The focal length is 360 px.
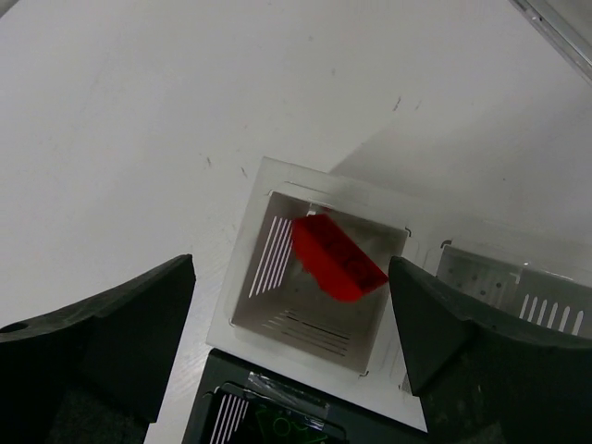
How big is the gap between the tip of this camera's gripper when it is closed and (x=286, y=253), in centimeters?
10.4

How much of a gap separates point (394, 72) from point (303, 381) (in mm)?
260

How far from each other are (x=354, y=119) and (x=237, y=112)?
11.1 centimetres

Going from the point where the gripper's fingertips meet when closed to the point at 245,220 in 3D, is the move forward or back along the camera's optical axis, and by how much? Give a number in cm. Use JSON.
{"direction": "forward", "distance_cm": 4.6}

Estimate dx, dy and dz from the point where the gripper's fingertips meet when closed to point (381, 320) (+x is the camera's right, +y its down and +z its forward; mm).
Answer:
(44, 30, 28)

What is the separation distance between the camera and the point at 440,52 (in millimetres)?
308

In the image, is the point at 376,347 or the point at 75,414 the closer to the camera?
the point at 75,414

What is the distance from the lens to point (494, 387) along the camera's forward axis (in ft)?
0.22

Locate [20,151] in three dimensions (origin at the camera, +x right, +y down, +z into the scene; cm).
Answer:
(-30.8, -7.4, 39.0)

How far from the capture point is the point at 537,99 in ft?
0.95

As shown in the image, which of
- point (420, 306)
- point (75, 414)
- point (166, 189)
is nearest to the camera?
point (75, 414)

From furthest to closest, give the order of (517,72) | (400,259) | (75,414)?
1. (517,72)
2. (400,259)
3. (75,414)

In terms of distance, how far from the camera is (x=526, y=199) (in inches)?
11.26

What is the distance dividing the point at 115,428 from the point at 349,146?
0.884ft

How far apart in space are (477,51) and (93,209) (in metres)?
0.39

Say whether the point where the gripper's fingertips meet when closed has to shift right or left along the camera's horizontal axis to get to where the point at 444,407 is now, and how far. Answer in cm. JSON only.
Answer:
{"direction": "right", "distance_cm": 4.1}

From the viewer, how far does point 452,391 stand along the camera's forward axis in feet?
0.28

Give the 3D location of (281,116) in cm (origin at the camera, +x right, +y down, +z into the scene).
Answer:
(-2.1, -9.5, 33.2)

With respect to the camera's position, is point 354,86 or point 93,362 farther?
point 354,86

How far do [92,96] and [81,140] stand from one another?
0.05m

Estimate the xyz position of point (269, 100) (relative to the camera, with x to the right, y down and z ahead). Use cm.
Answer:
(-3.2, -11.0, 33.6)

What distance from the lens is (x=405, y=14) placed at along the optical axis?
0.32m

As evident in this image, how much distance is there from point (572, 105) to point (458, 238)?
204 mm

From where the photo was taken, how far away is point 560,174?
0.927ft

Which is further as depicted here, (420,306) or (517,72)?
(517,72)

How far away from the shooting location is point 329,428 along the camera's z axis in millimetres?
177

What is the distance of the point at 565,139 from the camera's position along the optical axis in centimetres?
28.4
